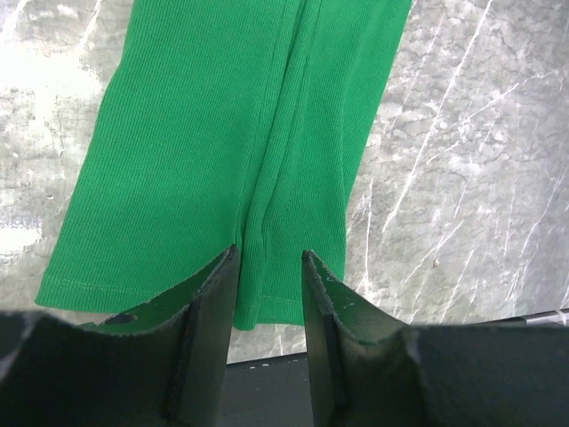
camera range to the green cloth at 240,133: 225 millimeters
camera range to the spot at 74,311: 205 millimeters
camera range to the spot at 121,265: 210 millimeters
